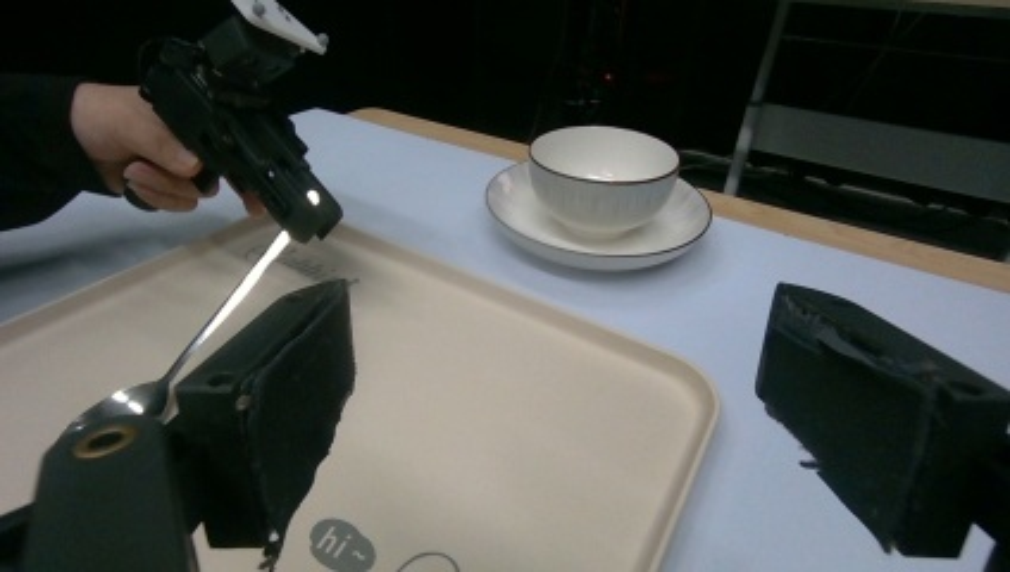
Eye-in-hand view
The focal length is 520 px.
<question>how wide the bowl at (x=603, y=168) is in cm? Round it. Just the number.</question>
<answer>10</answer>
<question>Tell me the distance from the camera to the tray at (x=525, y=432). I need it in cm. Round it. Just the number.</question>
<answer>27</answer>
